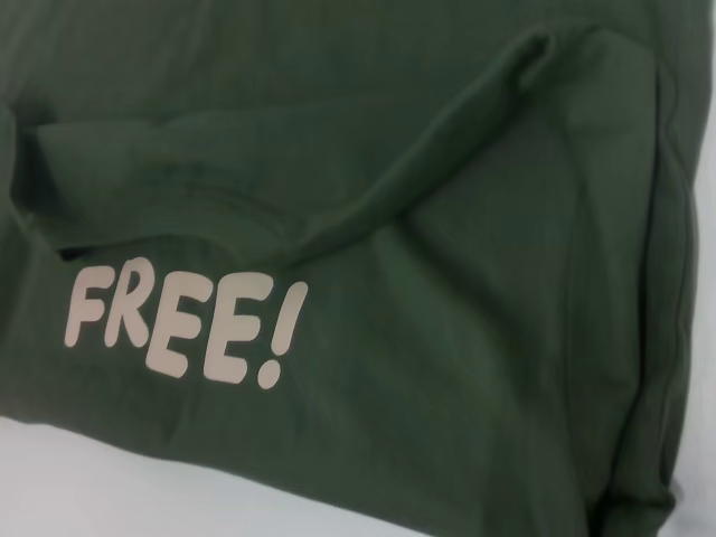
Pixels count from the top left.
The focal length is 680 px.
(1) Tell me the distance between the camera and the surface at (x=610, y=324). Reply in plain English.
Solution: The depth is 9.5in.
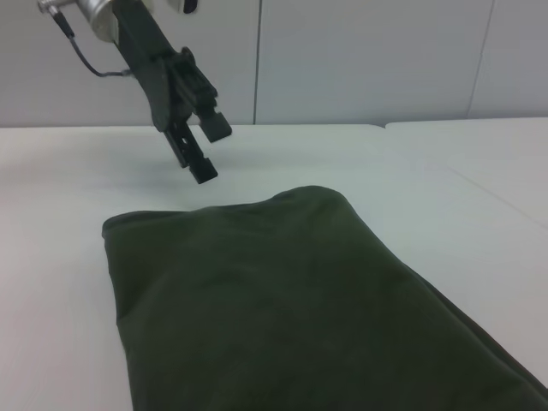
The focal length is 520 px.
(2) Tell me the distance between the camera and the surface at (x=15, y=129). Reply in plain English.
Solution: The depth is 27.3in.
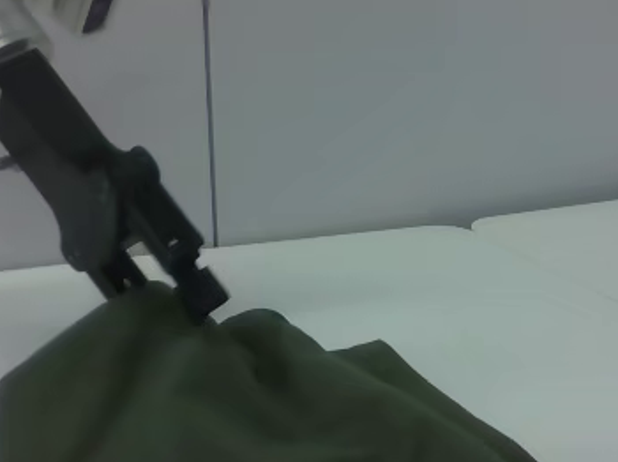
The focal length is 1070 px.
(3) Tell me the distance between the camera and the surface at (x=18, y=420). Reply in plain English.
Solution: The depth is 19.7in.
